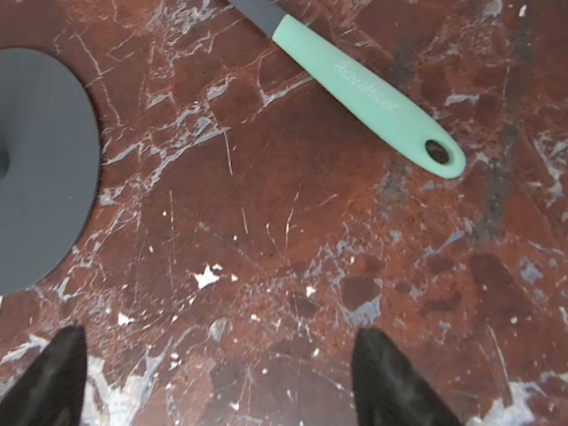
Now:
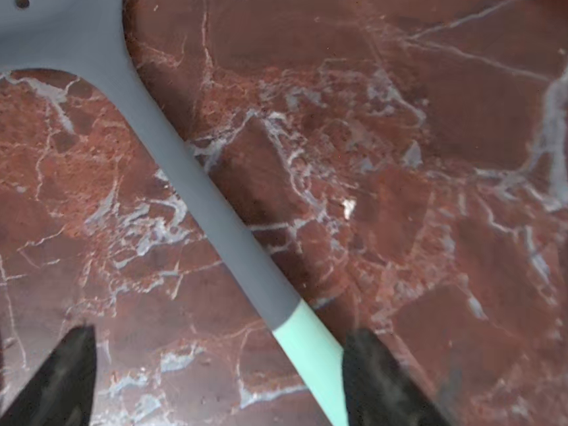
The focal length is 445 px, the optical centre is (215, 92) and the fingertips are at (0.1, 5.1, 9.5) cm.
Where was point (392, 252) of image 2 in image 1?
out of view
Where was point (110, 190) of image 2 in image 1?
[160, 1]
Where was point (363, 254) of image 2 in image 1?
out of view
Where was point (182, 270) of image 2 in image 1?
[213, 34]
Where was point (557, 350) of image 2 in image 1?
[469, 7]
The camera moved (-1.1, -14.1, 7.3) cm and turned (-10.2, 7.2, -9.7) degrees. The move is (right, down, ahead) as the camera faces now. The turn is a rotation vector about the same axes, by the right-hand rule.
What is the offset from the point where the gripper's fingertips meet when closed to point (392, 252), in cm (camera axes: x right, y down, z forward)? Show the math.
Match in image 1: out of view, so can't triangulate
Depth by eye: about 16.1 cm
Right of the camera: about 6.4 cm
Down from the camera: about 5.4 cm
From the fingertips = (right, down, depth) - fingertips = (6.4, 5.4, 16.1) - (0.1, 5.1, 9.5) = (6.3, 0.3, 6.6) cm
Between the fingers? no
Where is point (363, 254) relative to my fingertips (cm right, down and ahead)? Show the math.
Match in image 1: out of view, so can't triangulate
Depth by eye: about 16.2 cm
Right of the camera: about 5.4 cm
Down from the camera: about 5.5 cm
From the fingertips = (right, down, depth) - fingertips = (5.4, 5.5, 16.2) - (0.1, 5.1, 9.5) = (5.3, 0.4, 6.7) cm
Between the fingers? no
